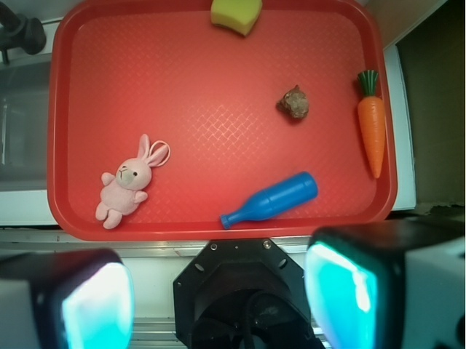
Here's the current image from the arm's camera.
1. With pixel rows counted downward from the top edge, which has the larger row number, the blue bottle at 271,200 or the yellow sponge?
the blue bottle
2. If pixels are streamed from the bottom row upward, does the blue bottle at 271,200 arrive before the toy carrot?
yes
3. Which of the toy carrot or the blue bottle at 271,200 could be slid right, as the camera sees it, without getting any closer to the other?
the toy carrot
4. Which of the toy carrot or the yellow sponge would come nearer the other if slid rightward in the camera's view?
the yellow sponge
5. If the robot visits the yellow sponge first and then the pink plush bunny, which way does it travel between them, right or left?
left
